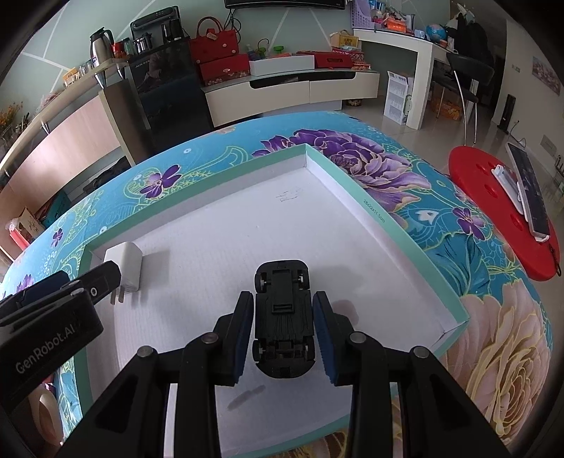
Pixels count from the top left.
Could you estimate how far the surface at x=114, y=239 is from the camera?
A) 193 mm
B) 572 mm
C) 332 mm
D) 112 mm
A

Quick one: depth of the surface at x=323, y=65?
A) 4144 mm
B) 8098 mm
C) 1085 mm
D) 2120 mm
C

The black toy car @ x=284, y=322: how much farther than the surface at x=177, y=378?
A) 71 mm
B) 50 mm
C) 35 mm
B

